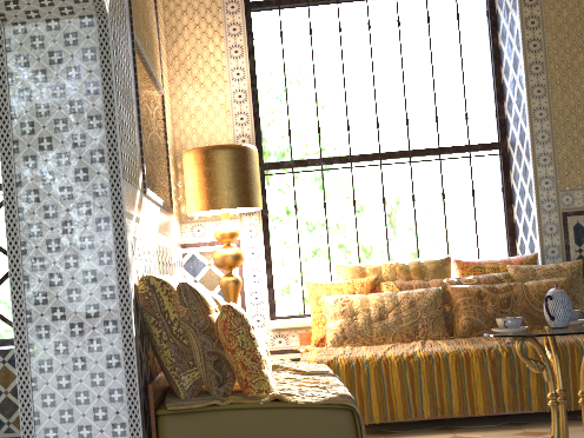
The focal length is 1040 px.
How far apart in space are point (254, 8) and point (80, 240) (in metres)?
6.72

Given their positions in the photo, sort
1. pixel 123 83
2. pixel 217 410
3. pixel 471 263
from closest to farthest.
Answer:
pixel 217 410 < pixel 123 83 < pixel 471 263

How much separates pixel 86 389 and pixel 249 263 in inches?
203

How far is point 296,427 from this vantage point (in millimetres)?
6277

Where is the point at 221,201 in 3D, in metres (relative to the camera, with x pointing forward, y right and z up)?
(9.84, -0.66, 0.16)

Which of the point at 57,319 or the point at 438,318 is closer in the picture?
the point at 57,319

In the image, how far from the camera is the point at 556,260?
36.3ft

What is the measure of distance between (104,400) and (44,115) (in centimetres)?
169

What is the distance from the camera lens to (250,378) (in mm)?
6400

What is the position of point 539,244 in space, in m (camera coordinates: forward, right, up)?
(11.06, 2.51, -0.27)

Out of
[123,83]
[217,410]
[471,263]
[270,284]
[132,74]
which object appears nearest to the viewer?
[217,410]

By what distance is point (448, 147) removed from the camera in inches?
475

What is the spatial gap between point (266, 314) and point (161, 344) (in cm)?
441

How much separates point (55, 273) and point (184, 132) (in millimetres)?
5248

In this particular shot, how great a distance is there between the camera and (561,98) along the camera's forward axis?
439 inches

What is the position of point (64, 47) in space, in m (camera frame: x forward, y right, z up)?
(5.99, -1.32, 1.00)

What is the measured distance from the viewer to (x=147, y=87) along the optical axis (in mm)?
9452

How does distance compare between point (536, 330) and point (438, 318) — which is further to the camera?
point (438, 318)

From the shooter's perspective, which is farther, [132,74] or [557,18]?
[557,18]

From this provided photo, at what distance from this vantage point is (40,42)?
5990 mm

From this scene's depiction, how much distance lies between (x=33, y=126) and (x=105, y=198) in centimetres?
60

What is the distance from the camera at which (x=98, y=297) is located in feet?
19.4

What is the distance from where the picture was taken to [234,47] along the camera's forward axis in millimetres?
11072
